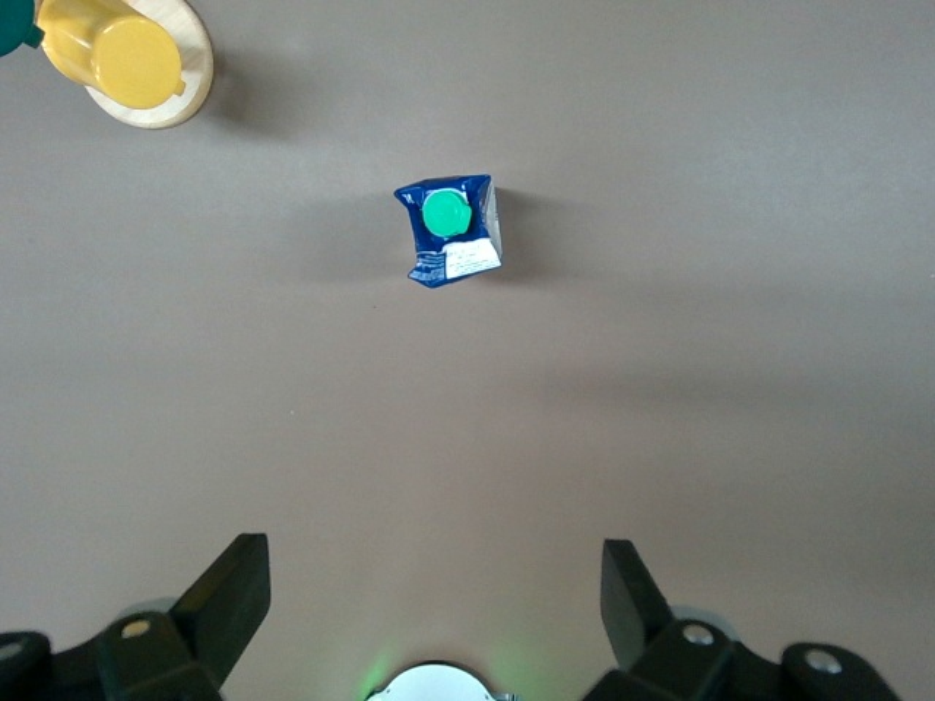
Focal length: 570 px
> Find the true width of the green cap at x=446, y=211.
33 millimetres
